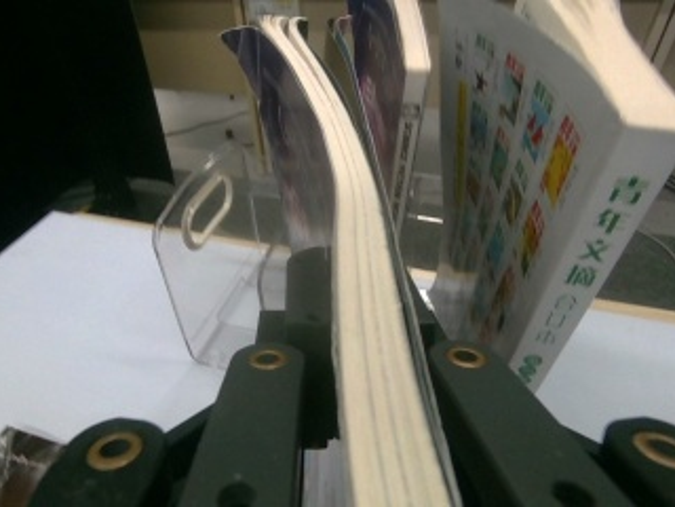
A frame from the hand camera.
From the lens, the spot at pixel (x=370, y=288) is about 78 millimetres away.
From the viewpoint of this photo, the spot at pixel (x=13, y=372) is 382 millimetres away.
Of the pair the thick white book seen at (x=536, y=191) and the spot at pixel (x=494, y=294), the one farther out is the spot at pixel (x=494, y=294).
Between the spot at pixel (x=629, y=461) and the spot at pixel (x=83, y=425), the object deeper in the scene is the spot at pixel (x=83, y=425).
